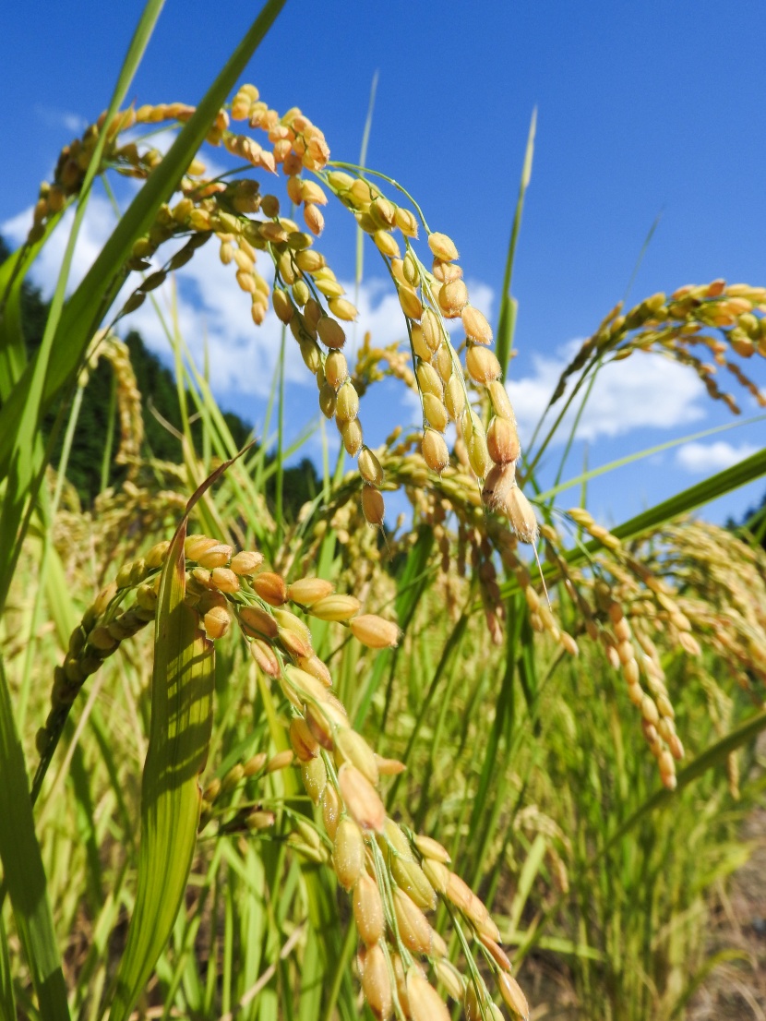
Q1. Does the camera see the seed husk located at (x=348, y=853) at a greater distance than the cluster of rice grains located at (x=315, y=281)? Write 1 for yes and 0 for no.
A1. 0

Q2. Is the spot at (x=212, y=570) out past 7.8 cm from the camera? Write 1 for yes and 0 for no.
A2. 1

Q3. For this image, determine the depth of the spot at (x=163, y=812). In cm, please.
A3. 11.2 cm.

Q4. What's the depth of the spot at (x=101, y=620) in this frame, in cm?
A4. 12.0 cm.

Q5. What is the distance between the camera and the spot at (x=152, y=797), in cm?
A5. 11.2 cm.

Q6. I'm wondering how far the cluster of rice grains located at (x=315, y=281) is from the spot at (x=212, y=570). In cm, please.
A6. 4.7 cm.

